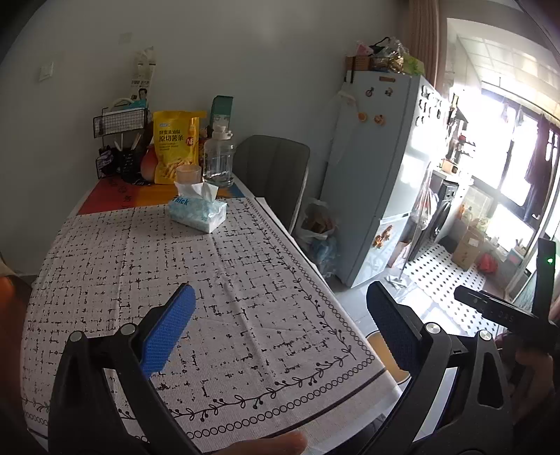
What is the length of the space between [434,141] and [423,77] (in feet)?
1.625

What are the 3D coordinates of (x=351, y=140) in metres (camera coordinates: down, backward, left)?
(-0.524, -1.220, -0.446)

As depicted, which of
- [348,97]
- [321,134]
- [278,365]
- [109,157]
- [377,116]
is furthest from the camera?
[321,134]

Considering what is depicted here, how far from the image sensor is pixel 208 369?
0.803ft

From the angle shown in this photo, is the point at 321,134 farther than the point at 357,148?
Yes

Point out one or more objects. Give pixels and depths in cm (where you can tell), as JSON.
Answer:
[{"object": "tissue pack", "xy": [197, 209], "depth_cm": 52.0}, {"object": "wire rack", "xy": [120, 140]}, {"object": "water jug", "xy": [218, 157]}, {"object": "patterned tablecloth", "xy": [210, 273], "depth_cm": 41.3}, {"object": "yellow snack bag", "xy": [174, 150], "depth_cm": 70.5}]

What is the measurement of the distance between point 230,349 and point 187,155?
0.698 meters

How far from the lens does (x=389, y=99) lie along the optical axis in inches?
36.40

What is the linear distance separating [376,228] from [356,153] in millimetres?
472

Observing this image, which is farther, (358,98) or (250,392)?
(358,98)

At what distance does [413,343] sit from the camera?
6.5 cm

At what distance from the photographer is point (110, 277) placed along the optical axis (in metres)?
0.331

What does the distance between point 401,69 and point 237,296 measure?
136.9 cm

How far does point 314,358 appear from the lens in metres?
0.288

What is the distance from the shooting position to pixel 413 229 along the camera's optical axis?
1.582 m

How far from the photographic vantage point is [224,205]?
565 mm

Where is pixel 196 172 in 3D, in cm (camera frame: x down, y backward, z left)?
(-16.5, -64.1, 26.7)

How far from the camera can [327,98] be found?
3.877ft
